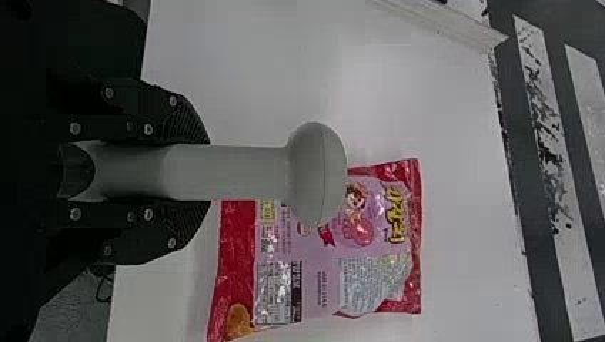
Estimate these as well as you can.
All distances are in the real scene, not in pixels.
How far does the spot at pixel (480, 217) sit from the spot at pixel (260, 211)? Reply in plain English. A string stretched from the spot at pixel (260, 211) to the spot at pixel (480, 217) would measure 0.39m.
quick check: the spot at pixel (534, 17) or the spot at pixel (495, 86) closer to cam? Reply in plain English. Between the spot at pixel (495, 86) and the spot at pixel (534, 17), the nearer to the camera turns out to be the spot at pixel (495, 86).
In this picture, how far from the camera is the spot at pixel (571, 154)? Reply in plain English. From where the picture was taken, the spot at pixel (571, 154) is about 2.28m away.
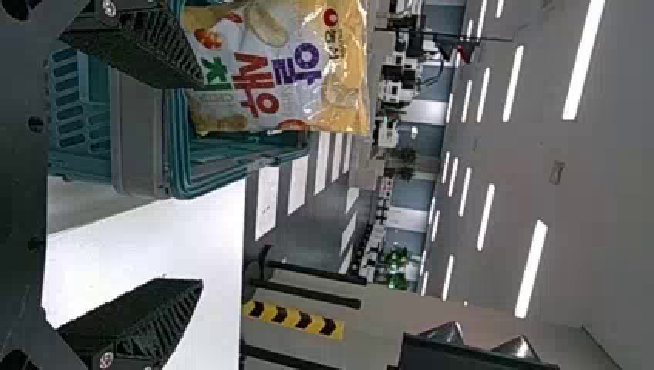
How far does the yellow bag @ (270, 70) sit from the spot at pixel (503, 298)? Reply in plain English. A string stretched from the spot at pixel (503, 298) to the yellow bag @ (270, 70) would measure 5.20m.
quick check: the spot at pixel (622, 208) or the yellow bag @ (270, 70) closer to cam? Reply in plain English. Between the yellow bag @ (270, 70) and the spot at pixel (622, 208), the nearer to the camera turns out to be the yellow bag @ (270, 70).
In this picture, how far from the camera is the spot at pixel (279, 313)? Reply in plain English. From where the picture was taken, the spot at pixel (279, 313) is about 2.52m away.
